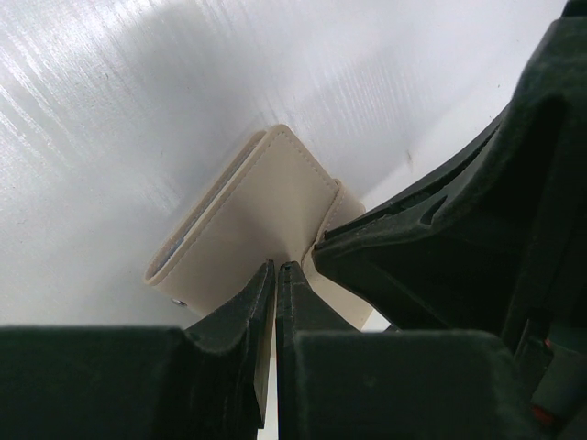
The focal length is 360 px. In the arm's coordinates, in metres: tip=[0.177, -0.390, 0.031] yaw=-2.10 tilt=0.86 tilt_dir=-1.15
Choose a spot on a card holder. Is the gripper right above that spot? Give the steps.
Card holder: at (257, 214)
Going straight down, the gripper lands at: (262, 259)
Offset right in the picture ≈ -0.008 m
Offset up in the picture ≈ 0.024 m
Picture right, in the arm's axes = (cos(yaw), sin(yaw)) = (cos(-2.10), sin(-2.10)) = (-0.505, -0.863)
Picture up, in the arm's axes = (-sin(yaw), cos(yaw)) = (0.863, -0.505)
Move = offset right × picture right + offset up × picture up = -0.008 × (-0.505, -0.863) + 0.024 × (0.863, -0.505) = (0.025, -0.005) m
New position = tip + move = (0.177, -0.390) + (0.025, -0.005) = (0.202, -0.395) m
Distance to move = √(0.025² + (-0.005)²) = 0.025 m
Lined up (within 0.02 m)? 0.025 ≥ 0.02, so no
